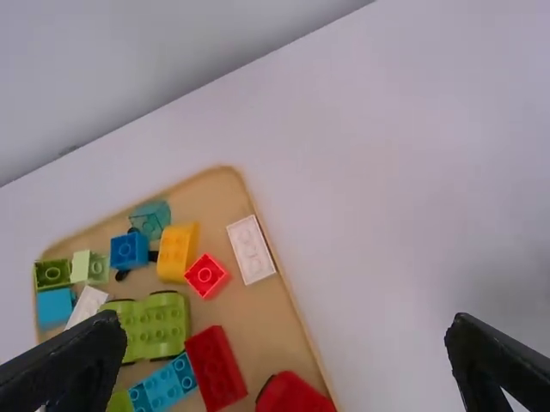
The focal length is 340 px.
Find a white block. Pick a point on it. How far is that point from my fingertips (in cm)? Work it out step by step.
Where the fingertips would meet: pixel (284, 330), depth ≈ 9.5 cm
White block: pixel (253, 255), depth ≈ 32.6 cm
Forward = object depth - fingertip depth = 32.6 - 9.5 = 23.1 cm
Right of the fingertips ≈ -2.9 cm
Down from the fingertips ≈ 1.0 cm
Straight-line distance = √(forward² + right² + down²) = √(23.1² + (-2.9)² + 1.0²) = 23.3 cm
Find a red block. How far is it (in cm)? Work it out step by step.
Pixel: (222, 386)
Opposite edges: (196, 375), (235, 361)
Size in the image = √((235 - 196)² + (375 - 361)²) = 41 px
Real size ≈ 3.5 cm
Distance = focal length × real size / size in the image = 340 × 3.5 / 41 = 29.0 cm
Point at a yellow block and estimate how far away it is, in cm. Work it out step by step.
Pixel: (178, 239)
Opposite edges: (173, 282), (181, 227)
Size in the image = √((181 - 173)² + (282 - 227)²) = 56 px
Real size ≈ 5.6 cm
Distance = focal length × real size / size in the image = 340 × 5.6 / 56 = 34.0 cm
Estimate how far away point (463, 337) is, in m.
0.087
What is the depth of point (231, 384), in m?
0.280
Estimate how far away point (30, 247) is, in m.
0.408
